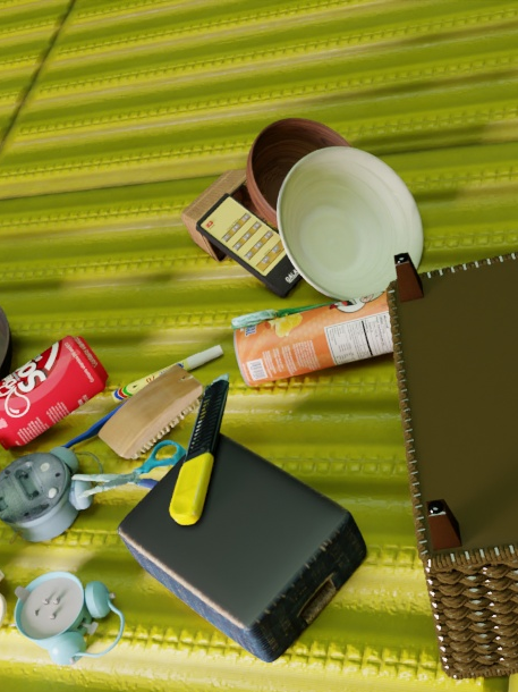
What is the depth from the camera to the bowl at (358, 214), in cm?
113.4
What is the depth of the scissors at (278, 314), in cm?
111.4
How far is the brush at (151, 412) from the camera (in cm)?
111.5
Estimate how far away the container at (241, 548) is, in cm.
95.9
